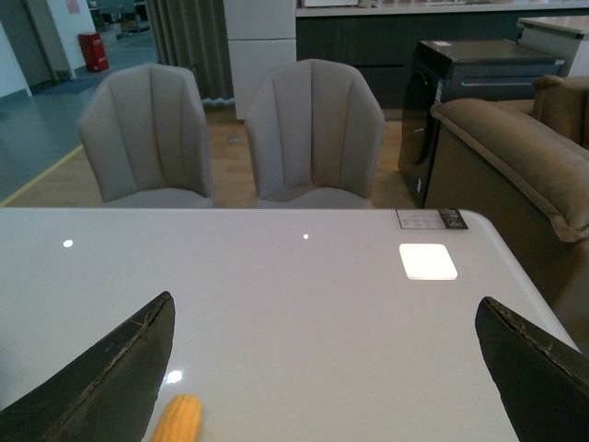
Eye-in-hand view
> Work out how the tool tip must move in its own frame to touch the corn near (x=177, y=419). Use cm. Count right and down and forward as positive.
(-13.1, 29.5, 15.1)
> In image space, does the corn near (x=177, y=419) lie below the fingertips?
Yes.
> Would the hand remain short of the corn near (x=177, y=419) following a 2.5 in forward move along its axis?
Yes.
